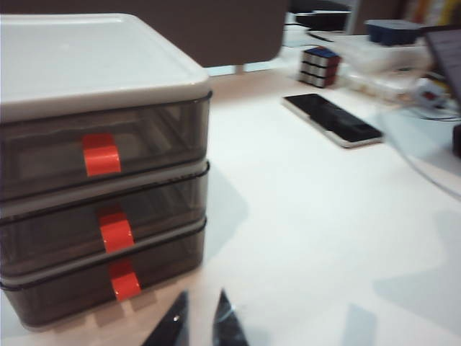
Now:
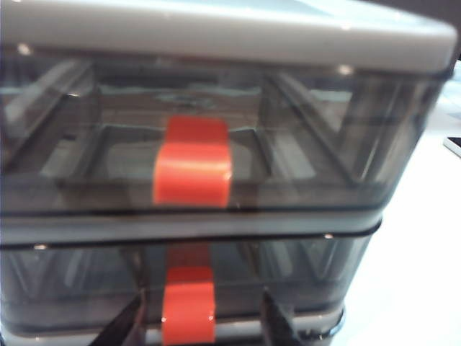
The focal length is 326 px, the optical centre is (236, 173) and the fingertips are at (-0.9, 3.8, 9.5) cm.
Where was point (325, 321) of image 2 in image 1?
[197, 225]
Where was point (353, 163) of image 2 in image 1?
[187, 139]
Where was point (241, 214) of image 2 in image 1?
[134, 175]
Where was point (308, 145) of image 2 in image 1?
[165, 131]
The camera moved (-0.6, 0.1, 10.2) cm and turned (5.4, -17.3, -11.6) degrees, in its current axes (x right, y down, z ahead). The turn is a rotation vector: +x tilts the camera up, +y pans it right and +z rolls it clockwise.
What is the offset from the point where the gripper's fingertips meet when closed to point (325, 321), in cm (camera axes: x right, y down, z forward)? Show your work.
In image 1: (197, 225)
Lens distortion: small
With the camera's turn undone = (197, 225) rotated by (-5.4, 17.3, 11.6) degrees = (283, 258)
Shift in y = 258 - 321 = -63 px
Pixels from centre = 258 - 173 = 85 px
Depth = (focal length * move down - pixels from centre * move ahead) / shift = (326 * 0.1 - 85 * 10.2) / (-63) = (32.6 - 867) / (-63) = -834.4 / (-63) = 13.2 cm
Right of the camera = (x - centre x) * depth / focal length = (325 - 236) * 13.2 / 326 = 3.6 cm
Down from the camera = (y - centre y) * depth / focal length = (321 - 173) * 13.2 / 326 = 6.0 cm
From the fingertips = (right, down, depth) - fingertips = (3.6, 6.0, 13.2) - (-0.9, 3.8, 9.5) = (4.5, 2.2, 3.7) cm
Between the fingers? no
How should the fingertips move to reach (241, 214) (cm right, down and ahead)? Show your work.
In image 1: (134, 175)
Lens distortion: small, but there's too little parallax to triangulate reliably
Depth ~ 9.2 cm
Right of the camera = (x - centre x) * depth / focal length = (241 - 236) * 9.2 / 326 = 0.1 cm
Down from the camera = (y - centre y) * depth / focal length = (214 - 173) * 9.2 / 326 = 1.2 cm
From the fingertips = (right, down, depth) - fingertips = (0.1, 1.2, 9.2) - (-0.9, 3.8, 9.5) = (1.0, -2.6, -0.3) cm
Between the fingers? no
